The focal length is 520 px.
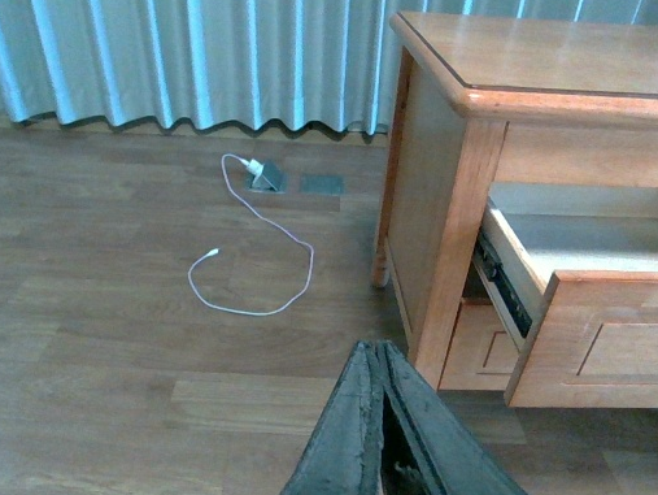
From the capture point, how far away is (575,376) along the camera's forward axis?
0.442 m

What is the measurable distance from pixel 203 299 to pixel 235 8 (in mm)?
987

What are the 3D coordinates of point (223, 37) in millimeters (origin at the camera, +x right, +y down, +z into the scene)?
(-327, -651, 1608)

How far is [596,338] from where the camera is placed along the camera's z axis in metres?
0.418

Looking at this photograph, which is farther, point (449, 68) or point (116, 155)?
point (116, 155)

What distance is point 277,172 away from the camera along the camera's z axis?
1.514m

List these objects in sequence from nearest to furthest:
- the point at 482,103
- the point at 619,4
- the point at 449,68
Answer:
the point at 482,103 < the point at 449,68 < the point at 619,4

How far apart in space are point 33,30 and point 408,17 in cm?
134.3

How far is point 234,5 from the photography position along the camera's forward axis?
1.558 metres

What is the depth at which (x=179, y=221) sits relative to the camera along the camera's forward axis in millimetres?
1262

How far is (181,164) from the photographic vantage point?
5.121 ft

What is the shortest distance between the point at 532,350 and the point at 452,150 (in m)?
0.211

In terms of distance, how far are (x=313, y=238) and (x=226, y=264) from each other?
222 mm

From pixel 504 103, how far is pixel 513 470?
1.682 feet

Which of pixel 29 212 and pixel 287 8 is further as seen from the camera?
pixel 287 8

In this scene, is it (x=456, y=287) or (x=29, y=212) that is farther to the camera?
(x=29, y=212)

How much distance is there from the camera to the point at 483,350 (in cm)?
64.0

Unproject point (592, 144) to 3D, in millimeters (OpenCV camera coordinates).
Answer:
(250, -97, 497)

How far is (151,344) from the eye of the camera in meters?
0.896

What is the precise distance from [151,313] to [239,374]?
239 millimetres

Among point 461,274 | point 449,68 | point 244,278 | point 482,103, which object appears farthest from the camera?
point 244,278

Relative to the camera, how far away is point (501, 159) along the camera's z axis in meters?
0.499

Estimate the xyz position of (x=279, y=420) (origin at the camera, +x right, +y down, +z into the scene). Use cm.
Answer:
(-7.5, 26.0, 77.2)
